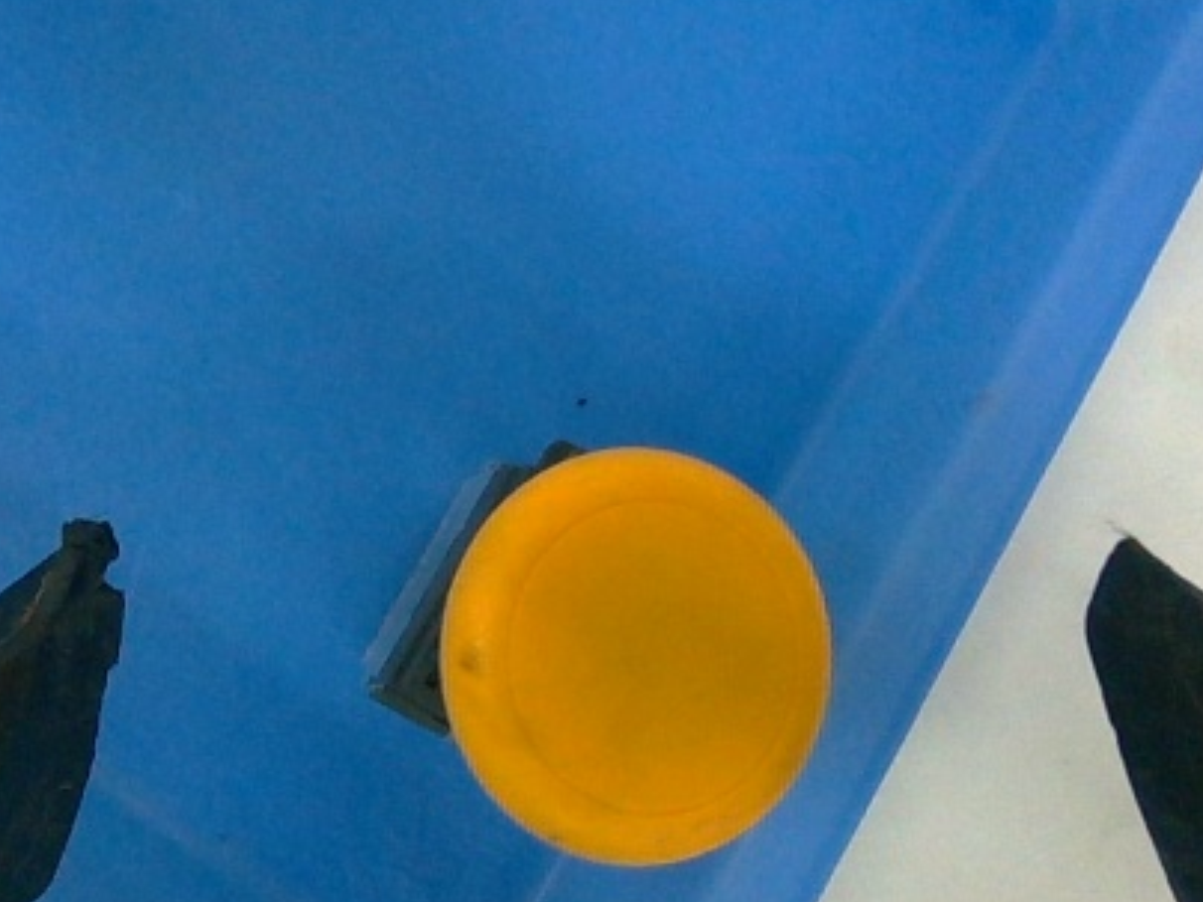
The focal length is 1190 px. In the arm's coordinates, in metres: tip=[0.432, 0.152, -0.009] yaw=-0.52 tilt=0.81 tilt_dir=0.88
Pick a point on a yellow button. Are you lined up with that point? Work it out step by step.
Yellow button: at (626, 656)
Spot straight below the gripper: (582, 595)
Offset right in the picture ≈ 0.004 m
Offset up in the picture ≈ -0.005 m
Picture right, in the arm's axes = (cos(yaw), sin(yaw)) = (cos(-0.52), sin(-0.52)) = (0.868, -0.497)
Picture up, in the arm's axes = (-sin(yaw), cos(yaw)) = (0.497, 0.868)
Move = offset right * picture right + offset up * picture up = 0.004 * (0.868, -0.497) + (-0.005) * (0.497, 0.868) = (0.001, -0.006) m
Target = tip + move = (0.432, 0.152) + (0.001, -0.006) = (0.433, 0.146) m
Distance to move = sqrt(0.001^2 + (-0.006)^2) = 0.006 m
Lined up (within 0.02 m)? 0.006 < 0.02, so yes
